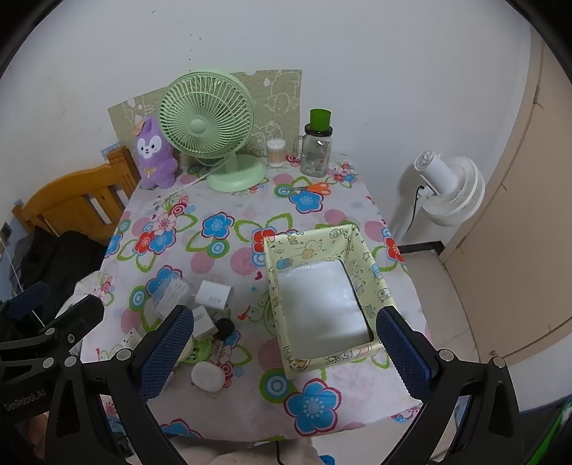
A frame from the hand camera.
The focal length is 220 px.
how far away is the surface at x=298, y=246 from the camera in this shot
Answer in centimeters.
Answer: 35.4 centimeters from the camera.
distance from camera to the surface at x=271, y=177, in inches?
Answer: The camera is 23.5 inches from the surface at x=271, y=177.
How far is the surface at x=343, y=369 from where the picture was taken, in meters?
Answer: It's 0.299 meters away.
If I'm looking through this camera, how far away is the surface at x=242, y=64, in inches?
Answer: It's about 17.1 inches away.
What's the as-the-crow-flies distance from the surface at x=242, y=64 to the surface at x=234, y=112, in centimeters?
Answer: Around 23.7 centimeters.
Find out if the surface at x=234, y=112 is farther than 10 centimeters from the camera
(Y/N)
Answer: Y
